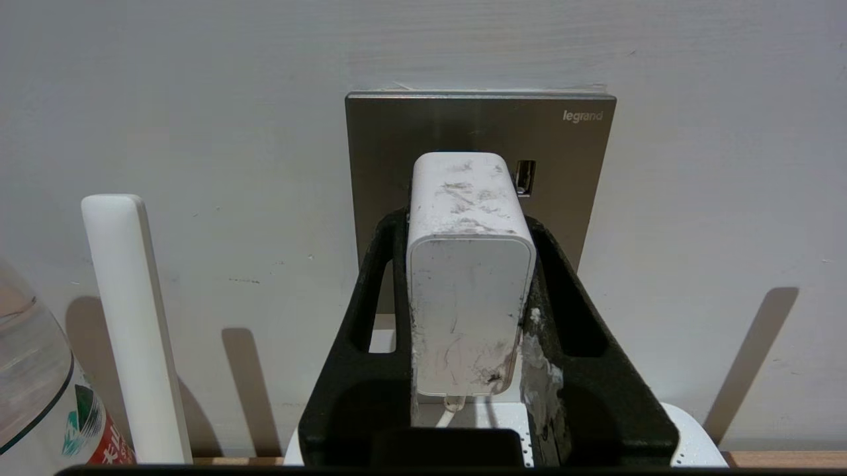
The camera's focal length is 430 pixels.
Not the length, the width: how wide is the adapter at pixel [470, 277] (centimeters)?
2.9
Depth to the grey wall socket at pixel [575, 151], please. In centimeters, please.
14.8
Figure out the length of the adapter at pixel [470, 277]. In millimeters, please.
69
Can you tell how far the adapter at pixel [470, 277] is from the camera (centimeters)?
9.9
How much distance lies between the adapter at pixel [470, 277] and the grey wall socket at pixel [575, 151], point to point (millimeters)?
75
